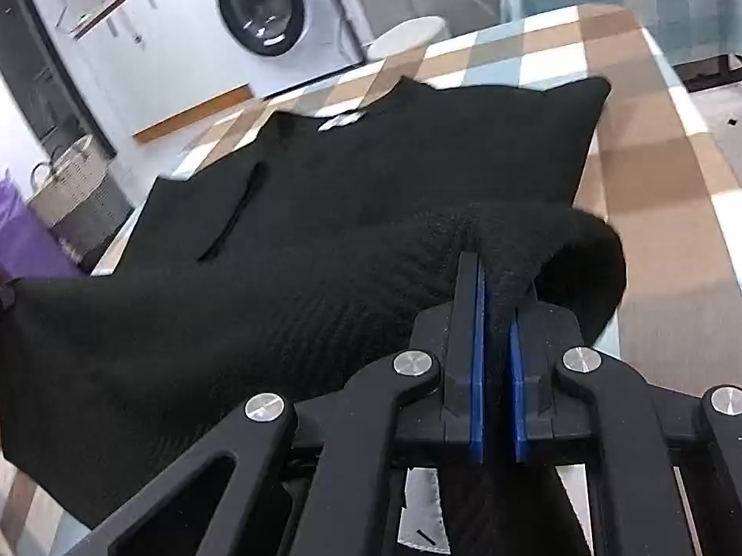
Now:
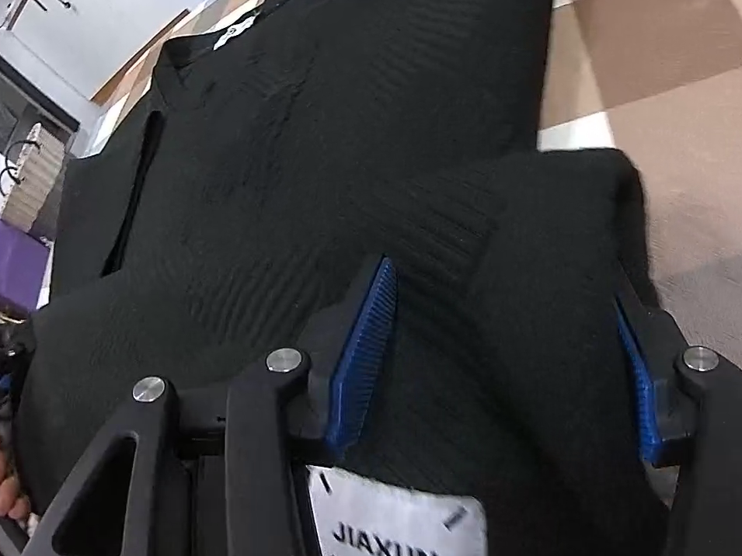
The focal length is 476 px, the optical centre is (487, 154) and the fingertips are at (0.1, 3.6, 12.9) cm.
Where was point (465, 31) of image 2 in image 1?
[531, 158]
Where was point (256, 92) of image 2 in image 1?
[359, 170]
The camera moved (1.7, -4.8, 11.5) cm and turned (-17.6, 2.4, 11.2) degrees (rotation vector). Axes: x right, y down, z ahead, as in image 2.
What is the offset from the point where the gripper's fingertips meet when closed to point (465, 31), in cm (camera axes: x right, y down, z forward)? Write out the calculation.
Match in image 1: (531, 158)
Lens distortion: small
With the camera's turn undone = (531, 158) rotated by (17.6, -2.4, -11.2) degrees = (498, 1)
Disparity in x = 498 - 465 = 33 px
Pixels from centre = 498 - 487 = 11 px
Depth = (focal length × move right - pixels from centre × move ahead) / disparity = (476 × 1.7 - 11 × 11.5) / 33 = (809.2 - 126.5) / 33 = 682.7 / 33 = 20.7 cm
Right of the camera ≈ -1.0 cm
Down from the camera ≈ -5.5 cm
From the fingertips = (right, down, depth) - fingertips = (-1.0, -5.5, 20.7) - (0.1, 3.6, 12.9) = (-1.1, -9.1, 7.8) cm
Would the fingertips close on that exact spot? no
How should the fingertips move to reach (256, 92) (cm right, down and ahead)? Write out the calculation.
Match in image 1: (359, 170)
Lens distortion: too large to triangulate
Depth ≈ 27.1 cm
Right of the camera ≈ -14.5 cm
Down from the camera ≈ -3.9 cm
From the fingertips = (right, down, depth) - fingertips = (-14.5, -3.9, 27.1) - (0.1, 3.6, 12.9) = (-14.6, -7.5, 14.2) cm
Would the fingertips close on that exact spot? no
